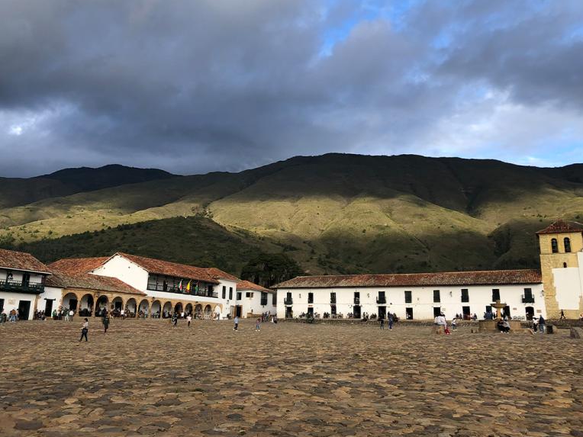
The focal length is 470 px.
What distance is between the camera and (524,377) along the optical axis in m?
10.5

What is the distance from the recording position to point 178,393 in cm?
821

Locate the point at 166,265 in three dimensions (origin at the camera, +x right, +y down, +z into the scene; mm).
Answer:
(-15378, 5762, 57581)

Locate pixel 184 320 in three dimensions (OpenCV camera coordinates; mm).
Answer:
(-10704, 10221, 46695)

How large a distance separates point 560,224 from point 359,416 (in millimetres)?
52022

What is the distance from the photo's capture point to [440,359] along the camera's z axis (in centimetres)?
1401

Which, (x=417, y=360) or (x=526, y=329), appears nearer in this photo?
(x=417, y=360)

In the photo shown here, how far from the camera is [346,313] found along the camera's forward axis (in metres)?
58.1

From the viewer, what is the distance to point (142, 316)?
50932 mm

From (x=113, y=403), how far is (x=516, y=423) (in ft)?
19.3

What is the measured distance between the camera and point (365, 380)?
32.8ft

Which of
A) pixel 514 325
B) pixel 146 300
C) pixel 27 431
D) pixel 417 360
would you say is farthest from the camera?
pixel 146 300

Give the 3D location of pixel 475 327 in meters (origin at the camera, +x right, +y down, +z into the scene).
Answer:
(14.29, 8.53, 36.96)

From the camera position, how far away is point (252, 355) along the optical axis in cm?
1504

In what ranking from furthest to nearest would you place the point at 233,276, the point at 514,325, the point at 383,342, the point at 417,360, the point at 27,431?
1. the point at 233,276
2. the point at 514,325
3. the point at 383,342
4. the point at 417,360
5. the point at 27,431

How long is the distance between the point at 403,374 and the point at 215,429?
6178 millimetres

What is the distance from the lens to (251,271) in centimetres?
7843

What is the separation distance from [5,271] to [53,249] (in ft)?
136

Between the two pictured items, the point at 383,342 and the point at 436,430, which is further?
the point at 383,342

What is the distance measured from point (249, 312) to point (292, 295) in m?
8.30

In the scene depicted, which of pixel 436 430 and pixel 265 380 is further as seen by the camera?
pixel 265 380

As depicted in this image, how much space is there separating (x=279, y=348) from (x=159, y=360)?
5.48 meters

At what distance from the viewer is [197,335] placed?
2734 cm
